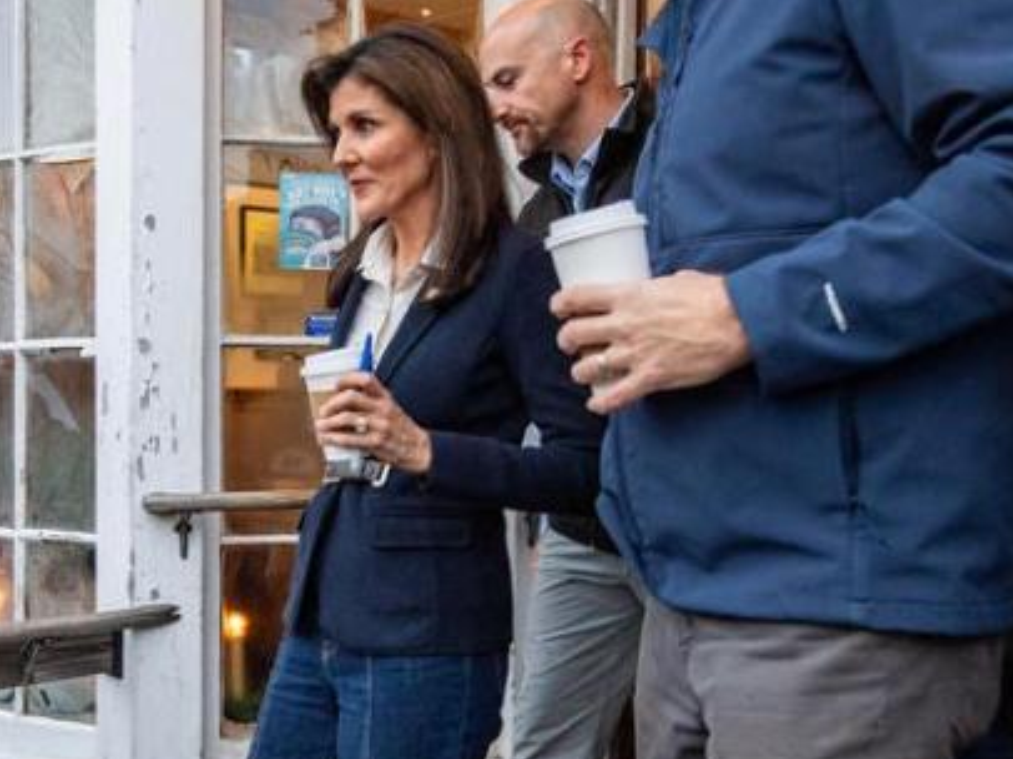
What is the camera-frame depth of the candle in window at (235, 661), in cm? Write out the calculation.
Edges: (236, 609), (231, 714)
True size parallel to the image plane ≈ 24.2 cm
Apparent size = √((236 - 231)² + (714 - 609)²) = 105 px
Focal length ≈ 1400 px
Depth = focal length · true size / apparent size = 1400 · 24.2 / 105 = 322.7 cm
